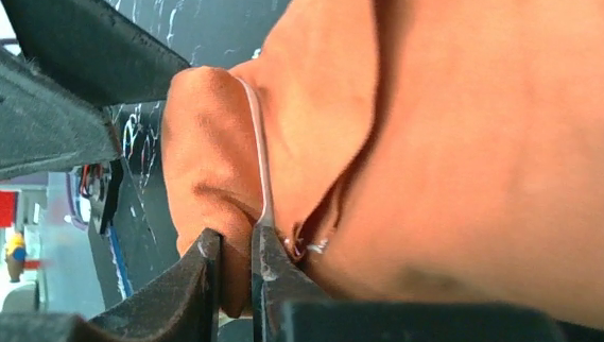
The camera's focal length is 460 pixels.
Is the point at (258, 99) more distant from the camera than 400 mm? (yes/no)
No.

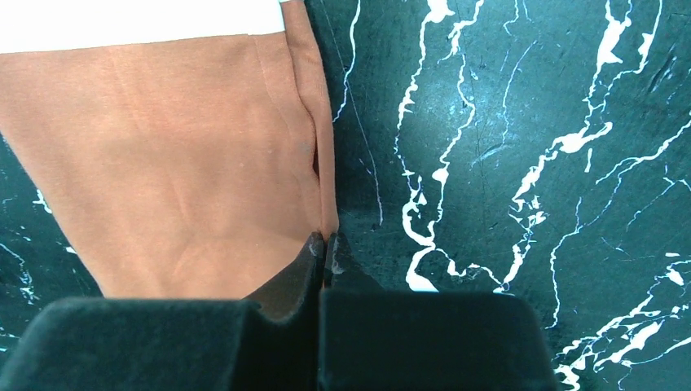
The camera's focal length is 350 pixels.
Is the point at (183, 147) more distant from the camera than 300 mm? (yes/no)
No.

